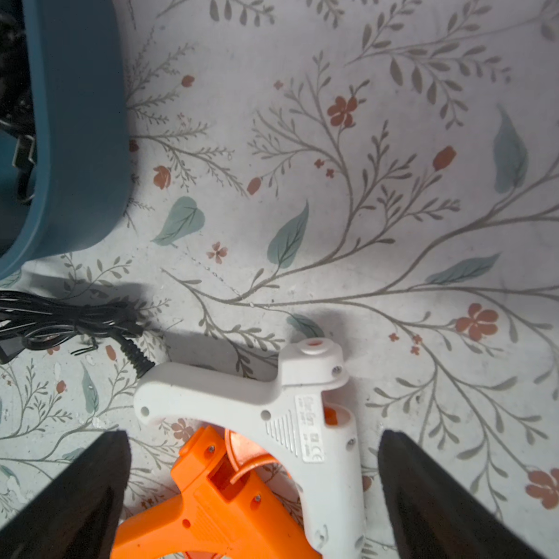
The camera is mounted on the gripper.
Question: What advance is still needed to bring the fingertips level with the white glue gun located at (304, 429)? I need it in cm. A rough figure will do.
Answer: 4 cm

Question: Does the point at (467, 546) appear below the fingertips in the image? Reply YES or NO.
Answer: YES

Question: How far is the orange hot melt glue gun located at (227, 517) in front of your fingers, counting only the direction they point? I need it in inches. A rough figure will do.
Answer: 1 in

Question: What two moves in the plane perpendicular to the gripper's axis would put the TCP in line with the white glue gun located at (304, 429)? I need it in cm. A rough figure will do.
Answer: Right by 2 cm, then down by 4 cm

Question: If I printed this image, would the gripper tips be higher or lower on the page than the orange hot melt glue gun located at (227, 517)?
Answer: Higher

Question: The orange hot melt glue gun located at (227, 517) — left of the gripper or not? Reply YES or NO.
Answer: YES

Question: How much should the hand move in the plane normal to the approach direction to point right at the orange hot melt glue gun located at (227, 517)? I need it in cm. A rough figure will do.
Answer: Left by 1 cm, then down by 9 cm

